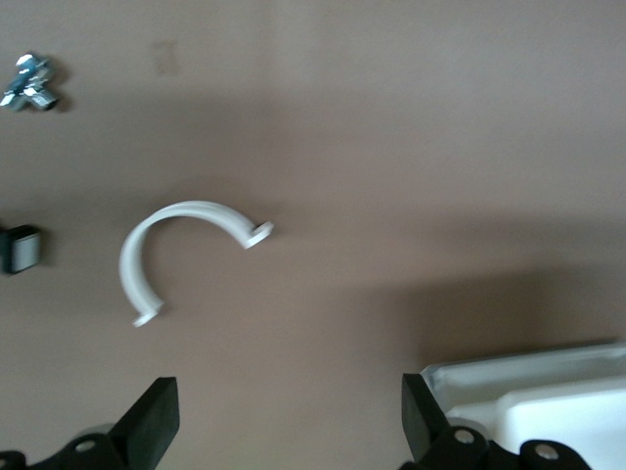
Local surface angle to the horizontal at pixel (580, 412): 8°
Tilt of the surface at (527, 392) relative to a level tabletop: 62°
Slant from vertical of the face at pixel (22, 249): 23°
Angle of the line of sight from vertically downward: 22°
